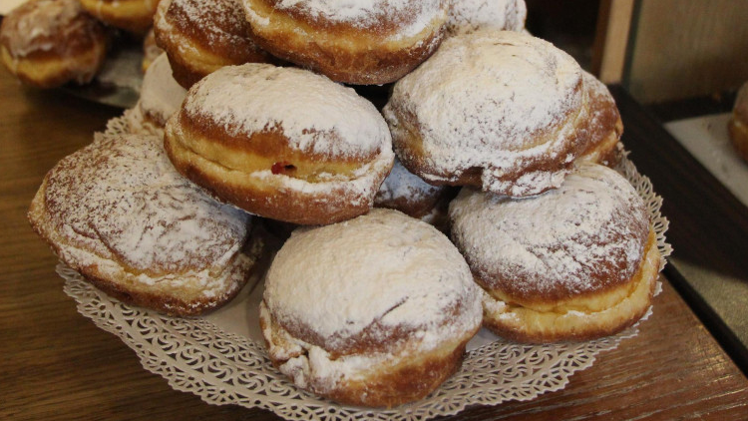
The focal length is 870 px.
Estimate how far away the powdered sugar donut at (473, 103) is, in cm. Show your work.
Endpoints: (383, 113), (588, 113)
Real span ≈ 8.1 cm
Apparent span = 588 - 383 = 205 px
Distance from the camera = focal length · real span / apparent span = 870 · 8.1 / 205 = 34.4 cm
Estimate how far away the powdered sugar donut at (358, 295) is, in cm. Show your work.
Endpoints: (260, 310), (483, 310)
Real span ≈ 8.0 cm
Apparent span = 483 - 260 = 223 px
Distance from the camera = focal length · real span / apparent span = 870 · 8.0 / 223 = 31.2 cm
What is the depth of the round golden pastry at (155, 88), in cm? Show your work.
Endpoints: (166, 54), (131, 128)
Real span ≈ 4.0 cm
Apparent span = √((166 - 131)² + (128 - 54)²) = 82 px
Distance from the camera = focal length · real span / apparent span = 870 · 4.0 / 82 = 42.4 cm
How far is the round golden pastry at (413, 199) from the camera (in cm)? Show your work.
Endpoints: (375, 194), (447, 220)
Real span ≈ 3.3 cm
Apparent span = √((447 - 375)² + (220 - 194)²) = 77 px
Distance from the camera = focal length · real span / apparent span = 870 · 3.3 / 77 = 37.3 cm
